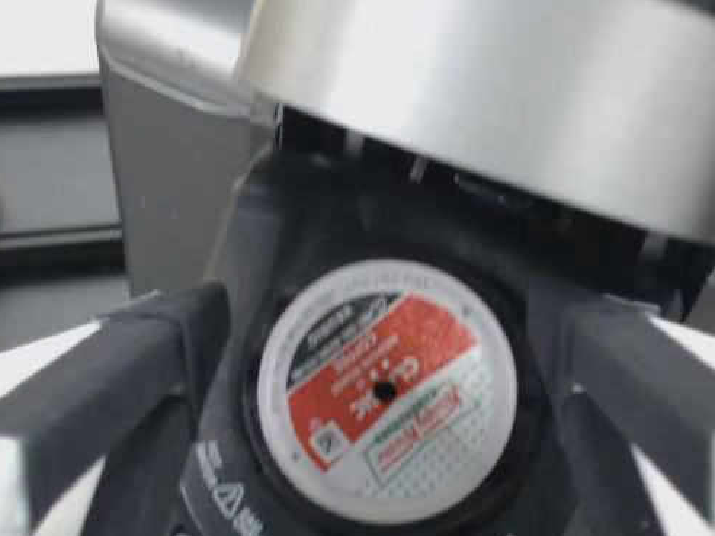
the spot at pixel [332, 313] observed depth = 17.3cm
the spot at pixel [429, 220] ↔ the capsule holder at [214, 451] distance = 6.2cm
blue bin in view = No
